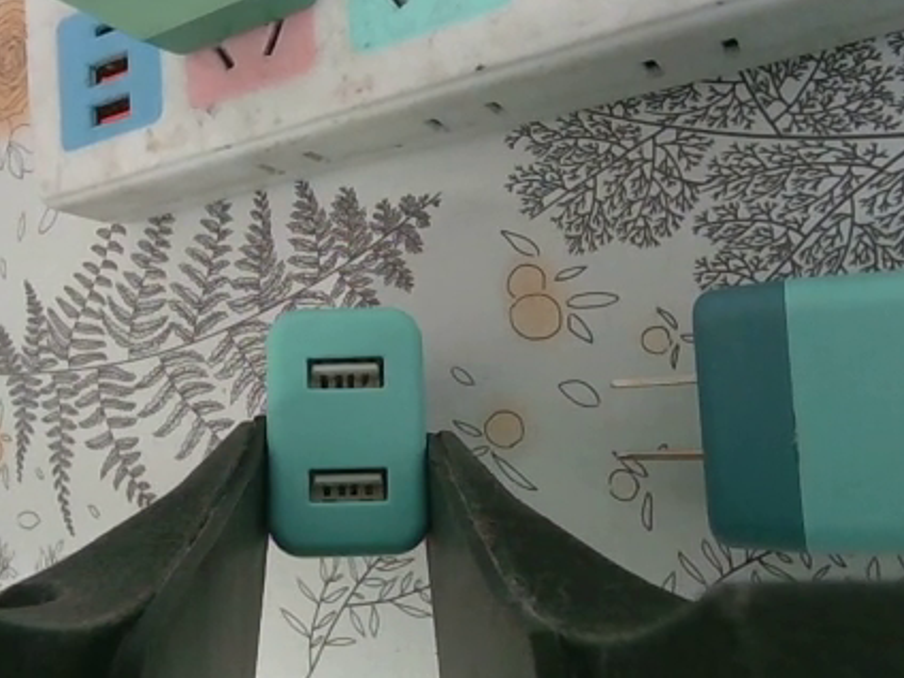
Which way would a fan aimed from the teal plug at the power strip push the air, right or left as seen by the camera?
A) left
B) right
B
Looking at a see-through print of this image from the printed side, is the power strip to the right or left of the teal plug?
A) left
B) right
B
Looking from the bottom of the picture upward, is the teal plug seen later than the power strip?
A) no
B) yes
A
